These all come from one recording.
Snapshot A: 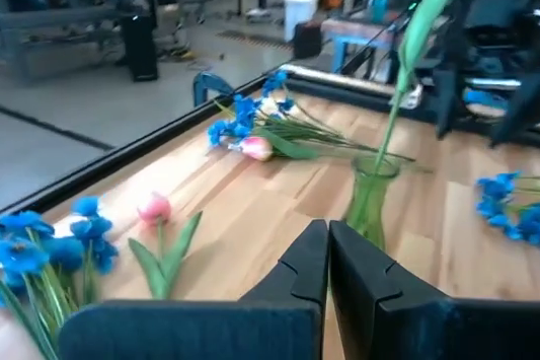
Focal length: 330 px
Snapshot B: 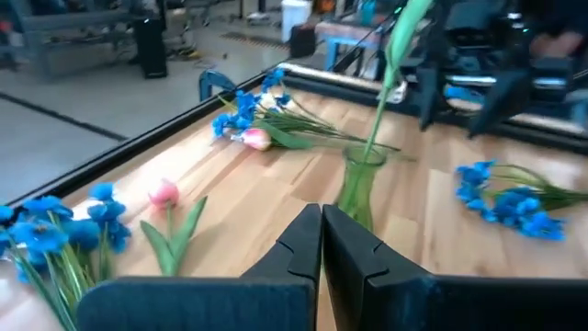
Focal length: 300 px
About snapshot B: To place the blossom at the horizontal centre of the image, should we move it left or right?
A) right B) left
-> A
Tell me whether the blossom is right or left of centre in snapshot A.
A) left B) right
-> A
